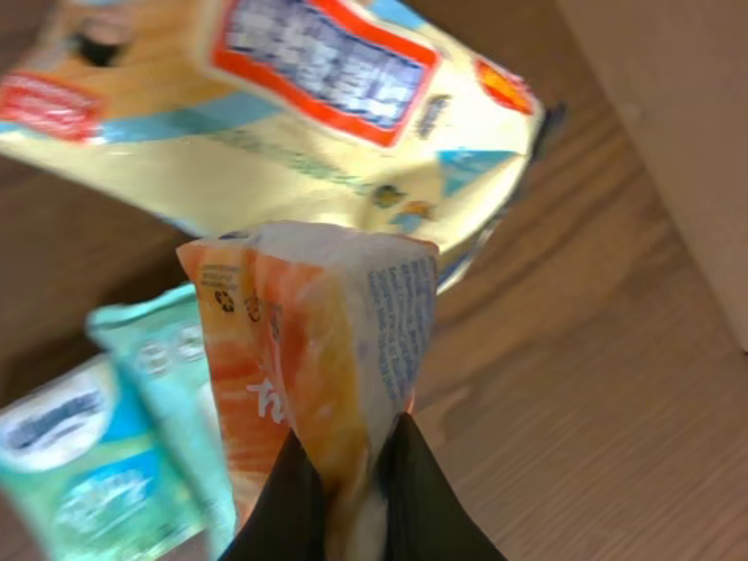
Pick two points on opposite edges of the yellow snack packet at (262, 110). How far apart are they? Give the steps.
Actual size ≈ 18.5 cm
Edges: (20, 63), (526, 162)
Size in pixels = √((526 - 20)² + (162 - 63)²) = 516 px
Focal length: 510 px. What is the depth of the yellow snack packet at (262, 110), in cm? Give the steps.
Depth = focal length · actual size / size in pixels = 510 · 18.5 / 516 = 18.3 cm
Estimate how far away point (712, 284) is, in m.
0.286
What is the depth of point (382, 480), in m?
0.080
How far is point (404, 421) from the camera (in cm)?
8.8
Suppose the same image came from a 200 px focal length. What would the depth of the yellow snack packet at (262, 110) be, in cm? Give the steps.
Depth = focal length · actual size / size in pixels = 200 · 18.5 / 516 = 7.2 cm
